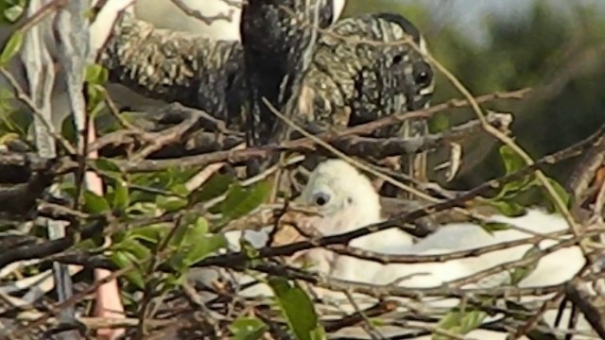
<question>Length of the straight line joining the green leaf @ (244, 200) and the dry stick @ (302, 142)?</question>
<answer>0.13 m</answer>
<question>How wide is the green leaf @ (244, 200), for grasping purposes?</question>
<answer>0.03 m</answer>
